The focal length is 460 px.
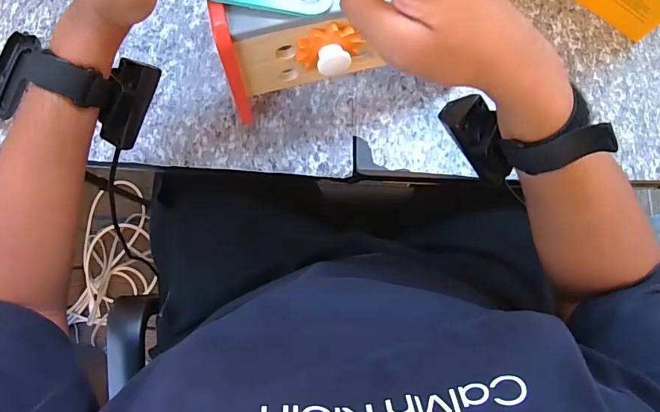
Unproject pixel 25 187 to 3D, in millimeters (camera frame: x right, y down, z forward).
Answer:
(-202, -6, 256)

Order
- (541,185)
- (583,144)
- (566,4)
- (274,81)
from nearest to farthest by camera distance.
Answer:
1. (583,144)
2. (541,185)
3. (274,81)
4. (566,4)

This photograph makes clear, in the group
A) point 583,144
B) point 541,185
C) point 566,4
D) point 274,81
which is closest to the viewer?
point 583,144

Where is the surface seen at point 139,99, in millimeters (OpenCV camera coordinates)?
(-143, -78, 317)

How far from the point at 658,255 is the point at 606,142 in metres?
0.14

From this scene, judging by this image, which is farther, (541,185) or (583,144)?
(541,185)

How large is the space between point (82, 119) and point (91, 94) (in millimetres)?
19

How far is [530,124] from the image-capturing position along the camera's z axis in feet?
0.78

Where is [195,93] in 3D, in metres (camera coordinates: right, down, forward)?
(-0.142, -0.117, 0.456)

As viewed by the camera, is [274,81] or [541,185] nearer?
[541,185]

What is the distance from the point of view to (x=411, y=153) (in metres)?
0.47

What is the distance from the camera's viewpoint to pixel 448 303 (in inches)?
12.16

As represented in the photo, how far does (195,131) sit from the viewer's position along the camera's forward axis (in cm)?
45.1

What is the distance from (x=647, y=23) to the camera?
460mm

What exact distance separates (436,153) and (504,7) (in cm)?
25.6

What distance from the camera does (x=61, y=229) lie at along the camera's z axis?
0.943 ft

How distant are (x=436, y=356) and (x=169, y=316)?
30.7cm

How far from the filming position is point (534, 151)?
0.26 m

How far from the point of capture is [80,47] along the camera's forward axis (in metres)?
0.25

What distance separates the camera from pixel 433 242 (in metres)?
0.52

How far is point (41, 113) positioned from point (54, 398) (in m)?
0.18

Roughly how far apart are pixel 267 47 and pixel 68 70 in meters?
0.15
